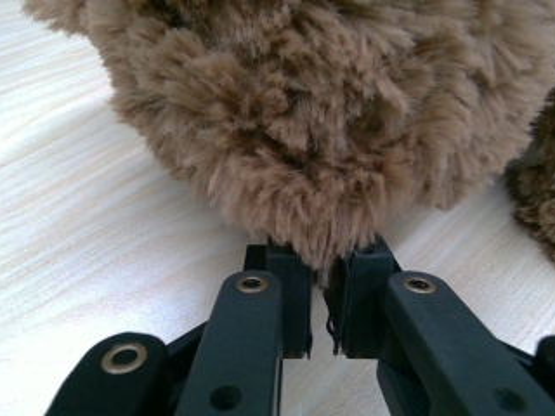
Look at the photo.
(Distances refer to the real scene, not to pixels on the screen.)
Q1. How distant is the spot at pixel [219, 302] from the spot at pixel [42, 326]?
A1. They're about 8.5cm apart.

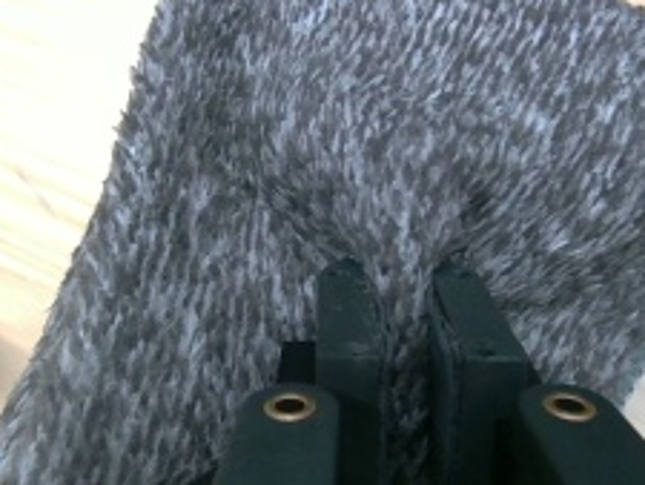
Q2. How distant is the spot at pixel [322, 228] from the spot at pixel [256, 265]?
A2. They're about 1.3cm apart.

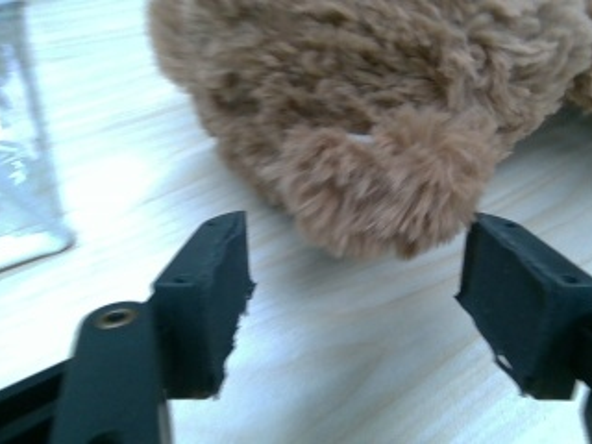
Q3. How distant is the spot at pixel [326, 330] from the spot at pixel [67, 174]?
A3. They're about 14.6cm apart.

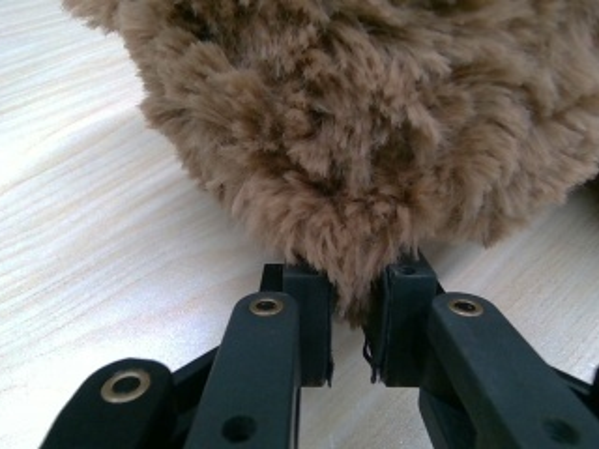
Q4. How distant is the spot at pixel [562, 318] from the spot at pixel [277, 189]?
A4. They're about 10.5cm apart.

